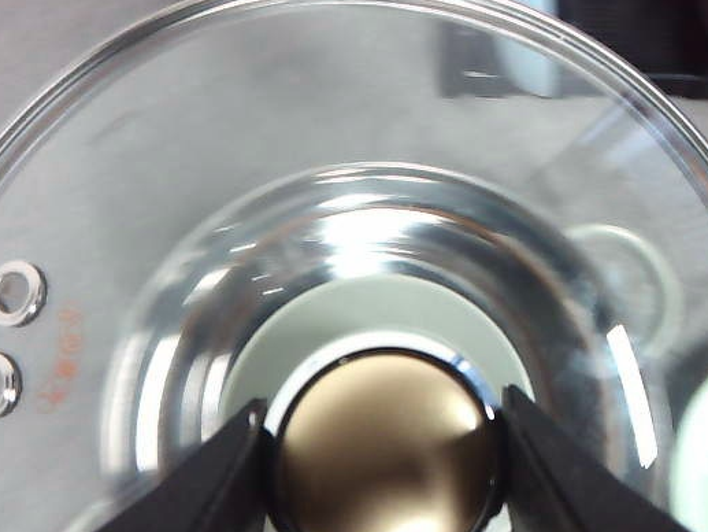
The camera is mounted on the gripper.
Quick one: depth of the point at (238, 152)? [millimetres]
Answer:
206
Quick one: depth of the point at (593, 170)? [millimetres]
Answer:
199
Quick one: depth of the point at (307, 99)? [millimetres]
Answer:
196
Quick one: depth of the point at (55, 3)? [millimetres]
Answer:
460
